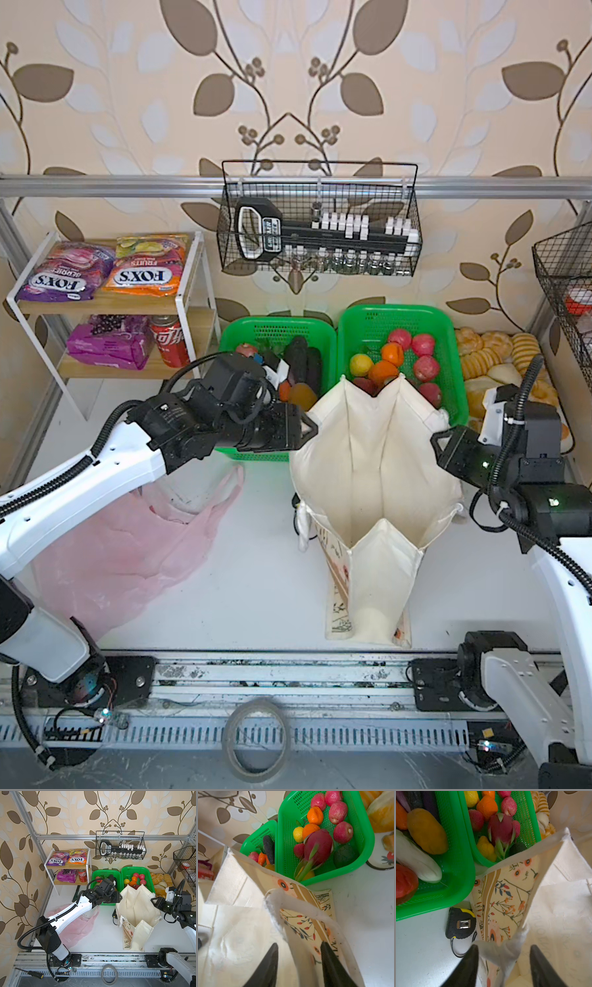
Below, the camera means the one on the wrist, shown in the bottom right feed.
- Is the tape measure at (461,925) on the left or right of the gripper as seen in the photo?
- Left
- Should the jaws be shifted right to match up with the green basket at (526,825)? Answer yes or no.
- Yes
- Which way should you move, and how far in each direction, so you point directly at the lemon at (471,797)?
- Left 9.2 cm, then up 16.7 cm
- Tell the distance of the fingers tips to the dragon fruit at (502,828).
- 30.4 cm
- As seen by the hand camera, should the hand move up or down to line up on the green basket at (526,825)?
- Up
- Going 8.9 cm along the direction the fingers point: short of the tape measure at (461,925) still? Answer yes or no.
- Yes
